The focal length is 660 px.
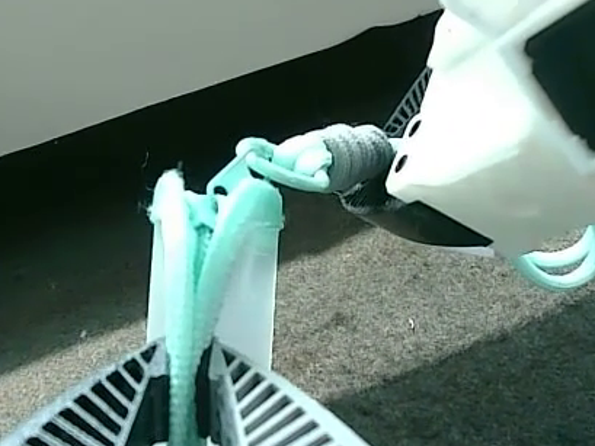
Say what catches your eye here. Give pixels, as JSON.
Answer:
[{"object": "mint pouch", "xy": [211, 253]}]

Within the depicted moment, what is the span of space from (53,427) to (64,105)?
349 mm

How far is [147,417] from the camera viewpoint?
4.64 inches

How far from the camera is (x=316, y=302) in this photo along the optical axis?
422 mm

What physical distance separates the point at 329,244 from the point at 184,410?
1.110 ft

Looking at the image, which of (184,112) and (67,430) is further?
(184,112)

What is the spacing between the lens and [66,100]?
0.413 meters

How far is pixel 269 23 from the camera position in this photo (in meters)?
0.450

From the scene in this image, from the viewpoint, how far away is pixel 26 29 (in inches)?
14.94

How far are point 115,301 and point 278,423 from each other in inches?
14.27

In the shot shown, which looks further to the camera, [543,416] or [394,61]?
[394,61]

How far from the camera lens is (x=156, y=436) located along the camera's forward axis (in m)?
0.121

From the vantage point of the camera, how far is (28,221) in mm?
516

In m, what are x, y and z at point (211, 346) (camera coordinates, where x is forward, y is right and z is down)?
(0.132, -0.018, 0.025)

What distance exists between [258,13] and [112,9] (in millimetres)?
96

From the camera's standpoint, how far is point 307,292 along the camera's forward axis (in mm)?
431

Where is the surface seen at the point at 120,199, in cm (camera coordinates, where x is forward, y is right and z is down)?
(51.7, -14.1, -1.9)
